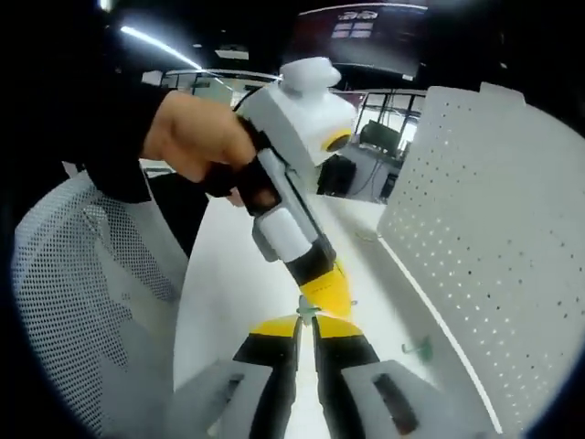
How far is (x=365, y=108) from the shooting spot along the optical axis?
4.458 m

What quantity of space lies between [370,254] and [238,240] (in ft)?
0.831

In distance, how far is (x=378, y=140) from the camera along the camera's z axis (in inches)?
98.35

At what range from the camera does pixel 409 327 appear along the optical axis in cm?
22.7

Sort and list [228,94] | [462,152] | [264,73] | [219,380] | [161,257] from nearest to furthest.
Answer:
[219,380] → [161,257] → [462,152] → [264,73] → [228,94]

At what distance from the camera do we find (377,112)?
13.438ft

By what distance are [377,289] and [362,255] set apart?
0.279 feet

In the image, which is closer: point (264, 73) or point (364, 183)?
point (364, 183)

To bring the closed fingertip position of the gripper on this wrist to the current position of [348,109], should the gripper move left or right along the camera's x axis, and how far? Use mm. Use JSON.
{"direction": "right", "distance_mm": 18}

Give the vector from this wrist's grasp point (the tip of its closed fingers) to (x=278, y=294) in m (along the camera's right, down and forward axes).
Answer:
(-0.045, 0.038, 0.114)

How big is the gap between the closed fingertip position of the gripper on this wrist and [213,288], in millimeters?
161

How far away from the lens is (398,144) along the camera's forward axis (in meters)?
2.498

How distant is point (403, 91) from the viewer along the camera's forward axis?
324.8 cm

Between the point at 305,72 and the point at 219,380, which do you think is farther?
the point at 305,72

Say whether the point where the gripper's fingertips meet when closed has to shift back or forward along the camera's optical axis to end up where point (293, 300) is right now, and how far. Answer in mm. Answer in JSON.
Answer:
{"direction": "forward", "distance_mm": 113}

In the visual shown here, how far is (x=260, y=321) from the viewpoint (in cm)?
20.3

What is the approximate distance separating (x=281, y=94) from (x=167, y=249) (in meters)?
0.224

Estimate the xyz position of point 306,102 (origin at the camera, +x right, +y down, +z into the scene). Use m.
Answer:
(0.002, -0.075, 0.103)

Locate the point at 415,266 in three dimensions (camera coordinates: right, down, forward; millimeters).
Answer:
(209, 79, 315)

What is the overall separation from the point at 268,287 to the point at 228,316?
7.0 cm

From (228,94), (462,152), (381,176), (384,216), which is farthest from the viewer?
(228,94)

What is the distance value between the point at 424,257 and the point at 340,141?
0.278 m

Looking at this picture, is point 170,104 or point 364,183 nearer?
point 170,104

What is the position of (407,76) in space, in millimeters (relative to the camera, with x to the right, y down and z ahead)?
(287, -413, 362)

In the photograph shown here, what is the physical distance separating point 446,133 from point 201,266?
0.455 m

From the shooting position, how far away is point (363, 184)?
2.315 meters

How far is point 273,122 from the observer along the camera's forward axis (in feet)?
0.338
